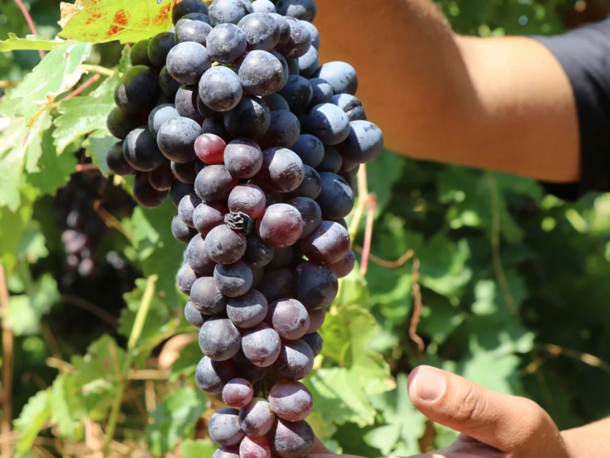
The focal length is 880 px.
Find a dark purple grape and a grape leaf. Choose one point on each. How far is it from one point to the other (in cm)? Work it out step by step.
Dark purple grape: pixel (315, 286), depth ≈ 39.1 cm
Grape leaf: pixel (47, 81), depth ≈ 40.6 cm
Gap across the image ≈ 15.4 cm
Depth gap = 40.6 - 39.1 = 1.5 cm
Straight-line distance = √(gap across the image² + depth gap²) = √(15.4² + 1.5²) = 15.5 cm
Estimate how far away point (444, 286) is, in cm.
76.5
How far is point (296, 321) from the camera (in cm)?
38.4
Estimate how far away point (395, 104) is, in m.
0.662
